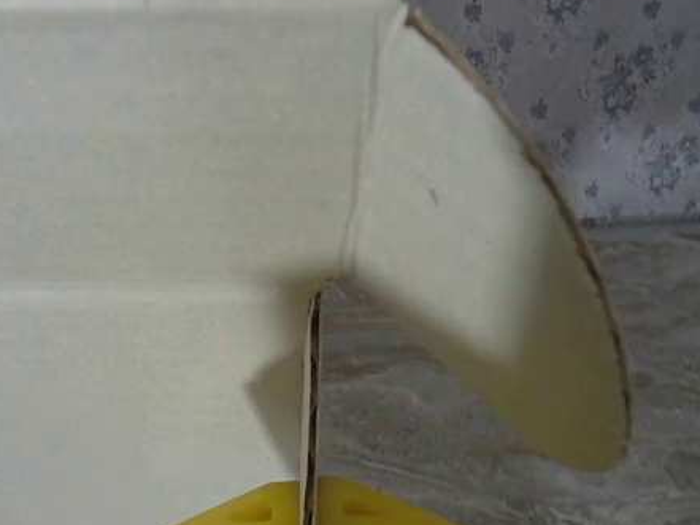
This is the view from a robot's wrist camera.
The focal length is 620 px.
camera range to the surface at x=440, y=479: 28.5 cm.
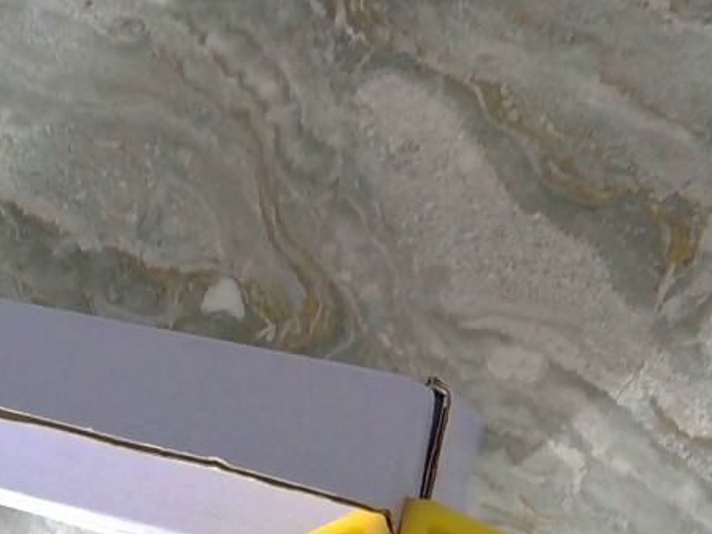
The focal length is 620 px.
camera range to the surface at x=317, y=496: 9.8 cm.
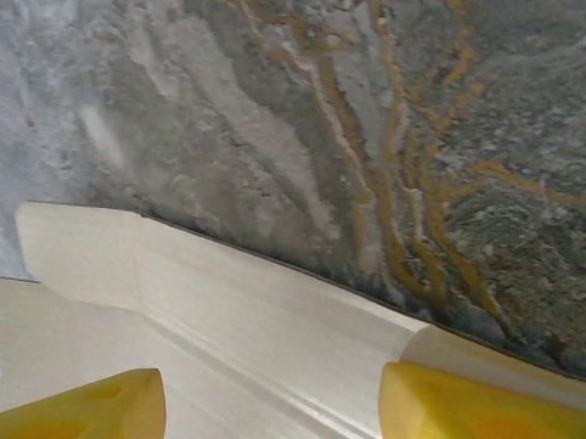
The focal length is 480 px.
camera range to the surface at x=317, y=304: 10.6 cm.
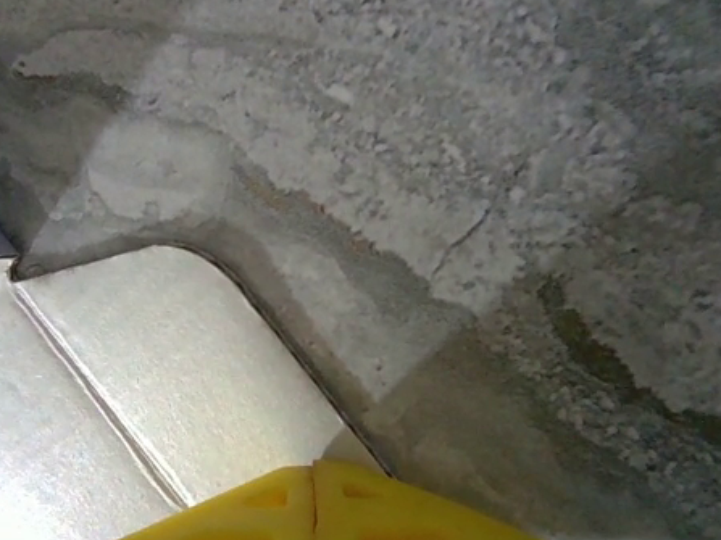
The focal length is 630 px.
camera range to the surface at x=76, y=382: 10.6 cm.
